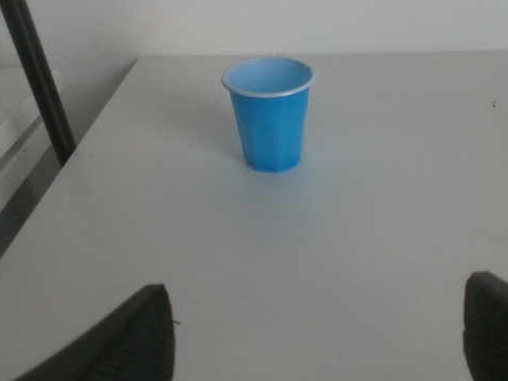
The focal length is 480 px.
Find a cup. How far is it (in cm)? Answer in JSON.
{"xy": [268, 83], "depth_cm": 41.9}
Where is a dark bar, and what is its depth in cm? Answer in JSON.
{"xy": [33, 70], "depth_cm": 39.6}
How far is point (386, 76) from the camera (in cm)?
56.7
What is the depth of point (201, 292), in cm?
30.1
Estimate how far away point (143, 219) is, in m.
0.361
